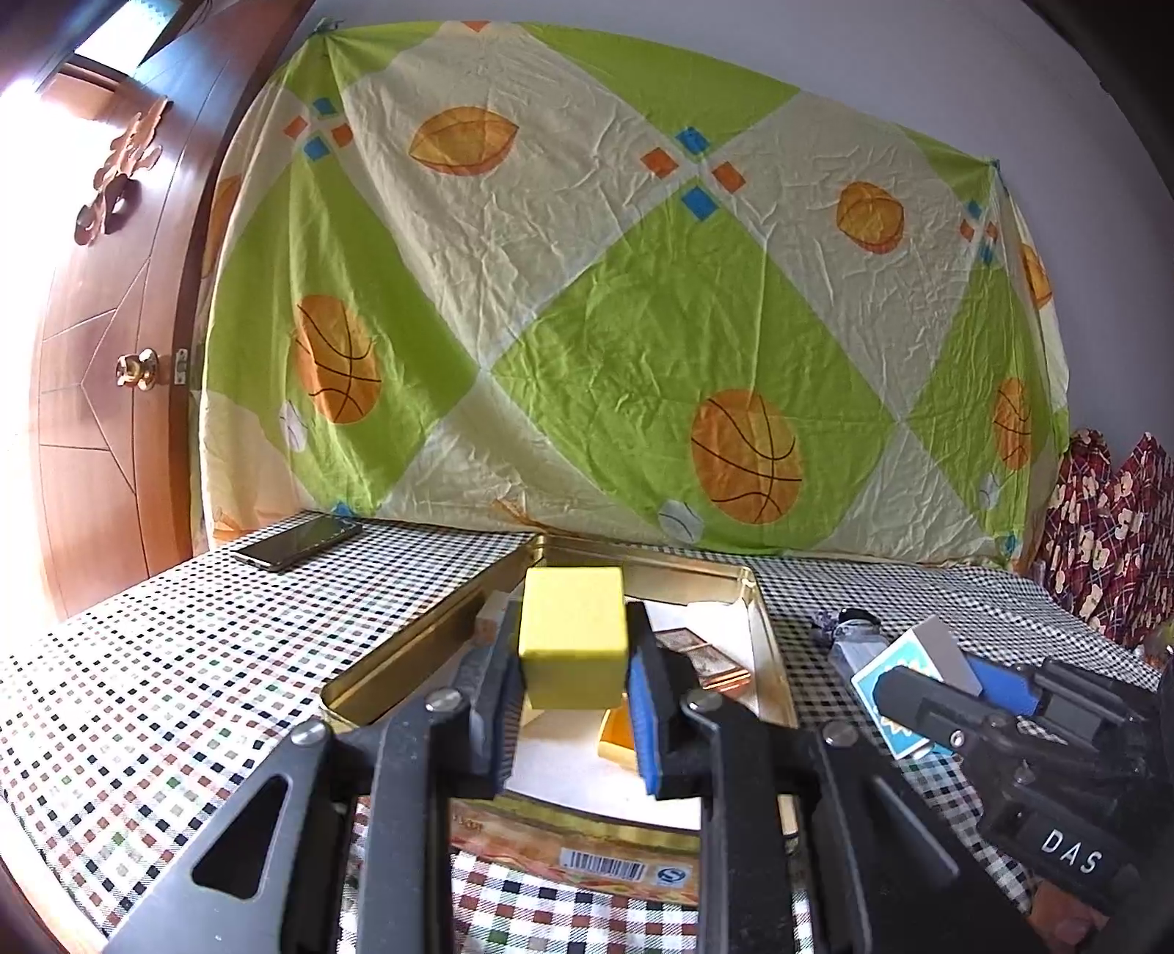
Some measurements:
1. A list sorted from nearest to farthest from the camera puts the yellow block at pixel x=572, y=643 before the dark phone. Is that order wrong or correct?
Correct
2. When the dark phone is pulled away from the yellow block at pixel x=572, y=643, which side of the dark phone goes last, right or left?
Right
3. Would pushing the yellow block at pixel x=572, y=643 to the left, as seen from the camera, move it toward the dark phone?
Yes
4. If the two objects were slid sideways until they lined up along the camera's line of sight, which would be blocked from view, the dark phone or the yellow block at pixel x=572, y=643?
The dark phone
